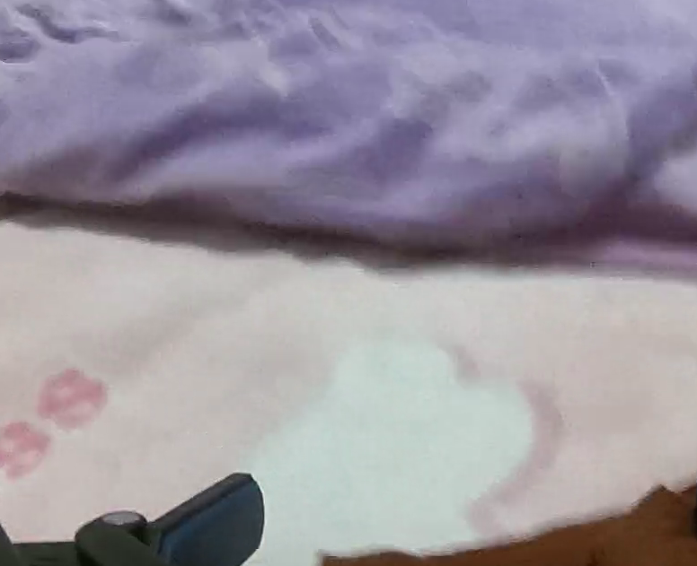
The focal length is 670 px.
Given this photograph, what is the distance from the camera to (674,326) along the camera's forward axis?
9.58 inches

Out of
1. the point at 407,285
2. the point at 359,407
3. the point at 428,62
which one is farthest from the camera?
the point at 428,62

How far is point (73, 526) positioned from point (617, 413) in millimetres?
177

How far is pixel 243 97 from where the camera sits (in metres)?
0.307

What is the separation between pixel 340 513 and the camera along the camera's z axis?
7.26 inches

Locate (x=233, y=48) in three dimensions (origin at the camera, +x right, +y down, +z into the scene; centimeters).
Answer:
(-6.2, -11.8, 32.9)

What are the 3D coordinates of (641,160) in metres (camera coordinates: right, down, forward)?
(0.127, -0.056, 0.277)

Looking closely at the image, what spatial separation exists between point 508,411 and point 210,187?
0.543 ft

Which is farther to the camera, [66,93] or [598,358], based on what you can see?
[66,93]

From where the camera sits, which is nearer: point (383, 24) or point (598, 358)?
point (598, 358)

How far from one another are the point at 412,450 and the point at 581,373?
2.68 inches

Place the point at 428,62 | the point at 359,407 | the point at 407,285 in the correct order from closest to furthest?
the point at 359,407 < the point at 407,285 < the point at 428,62

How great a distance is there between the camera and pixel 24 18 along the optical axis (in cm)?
46.2

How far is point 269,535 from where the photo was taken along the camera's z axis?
18.0 cm

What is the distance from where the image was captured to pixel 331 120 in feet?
0.984

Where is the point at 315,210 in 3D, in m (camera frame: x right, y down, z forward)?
(-0.014, -0.031, 0.289)

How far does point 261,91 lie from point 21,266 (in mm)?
142

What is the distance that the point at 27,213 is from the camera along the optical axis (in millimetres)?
346

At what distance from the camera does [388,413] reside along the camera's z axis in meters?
0.215

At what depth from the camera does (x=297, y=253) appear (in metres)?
0.295

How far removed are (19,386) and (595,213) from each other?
246mm

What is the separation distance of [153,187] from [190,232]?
28mm

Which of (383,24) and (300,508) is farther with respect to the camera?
(383,24)
